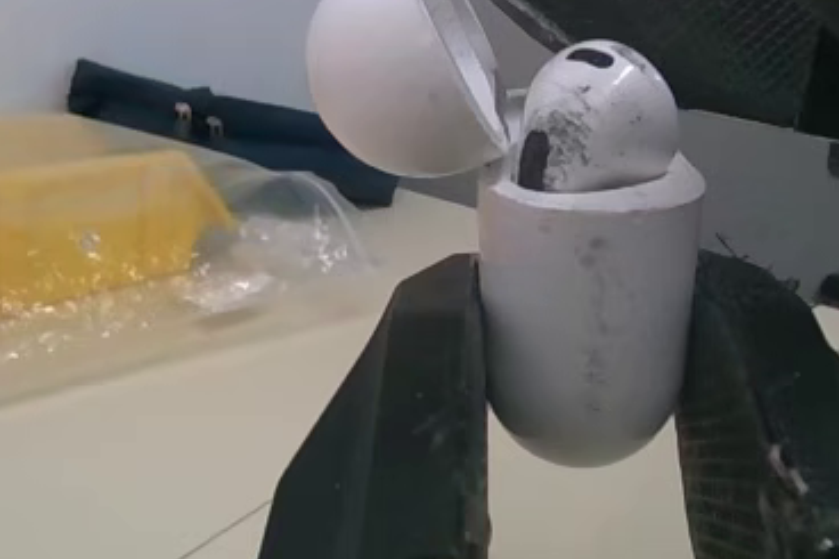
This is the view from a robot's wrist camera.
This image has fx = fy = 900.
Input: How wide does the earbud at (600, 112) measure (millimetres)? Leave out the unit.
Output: 13
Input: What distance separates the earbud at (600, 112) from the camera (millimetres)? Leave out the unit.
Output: 76
